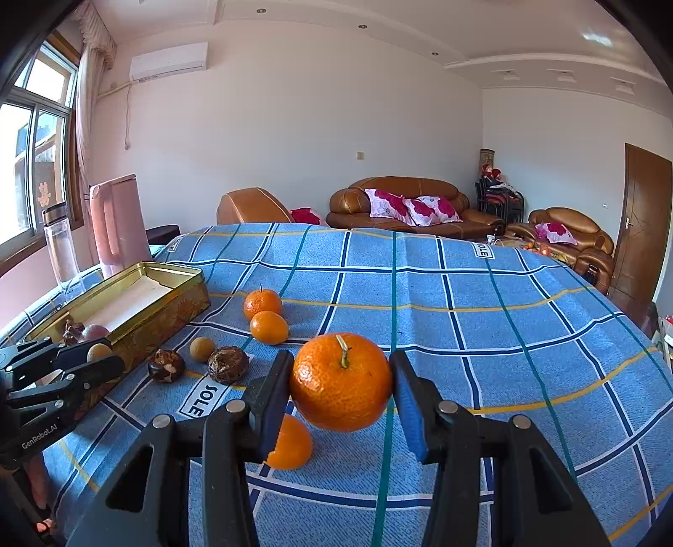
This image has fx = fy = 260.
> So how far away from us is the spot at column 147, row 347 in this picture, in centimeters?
23.2 cm.
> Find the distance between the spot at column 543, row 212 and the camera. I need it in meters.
2.652 m.
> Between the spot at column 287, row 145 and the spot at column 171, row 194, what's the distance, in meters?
1.265 m.
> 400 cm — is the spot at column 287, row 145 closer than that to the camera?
Yep.
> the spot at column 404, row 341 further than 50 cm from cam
Nope.
